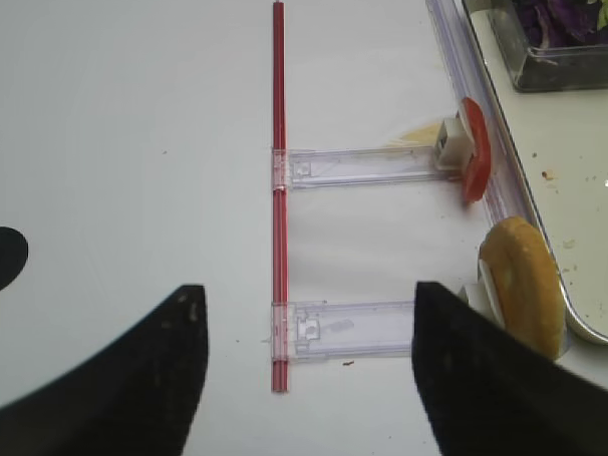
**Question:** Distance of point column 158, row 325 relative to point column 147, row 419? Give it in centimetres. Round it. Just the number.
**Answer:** 2

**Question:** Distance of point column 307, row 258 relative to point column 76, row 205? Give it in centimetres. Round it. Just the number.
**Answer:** 19

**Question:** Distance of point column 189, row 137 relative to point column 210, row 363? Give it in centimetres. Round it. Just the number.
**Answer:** 20

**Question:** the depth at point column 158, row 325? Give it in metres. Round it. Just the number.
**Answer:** 0.10

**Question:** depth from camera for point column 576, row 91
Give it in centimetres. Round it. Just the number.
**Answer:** 43

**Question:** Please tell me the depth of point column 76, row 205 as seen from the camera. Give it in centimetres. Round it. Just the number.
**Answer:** 40

